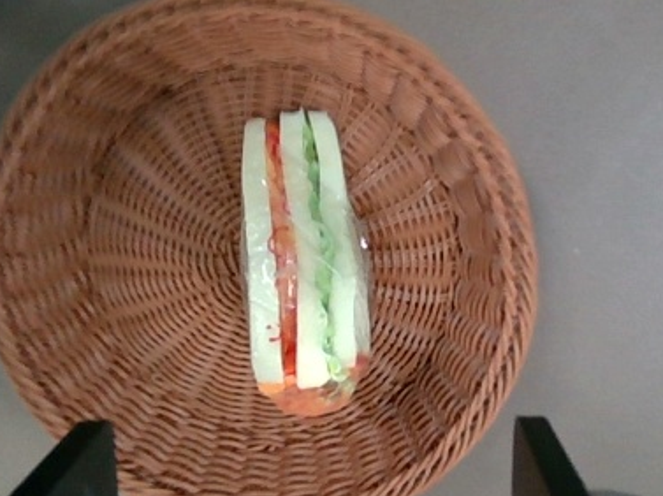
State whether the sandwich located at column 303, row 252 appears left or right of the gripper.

Left.

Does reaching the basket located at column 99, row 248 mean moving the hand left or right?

Left.

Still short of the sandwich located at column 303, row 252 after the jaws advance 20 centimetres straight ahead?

No.

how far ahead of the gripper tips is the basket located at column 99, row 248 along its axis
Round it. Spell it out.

Twenty-three centimetres.

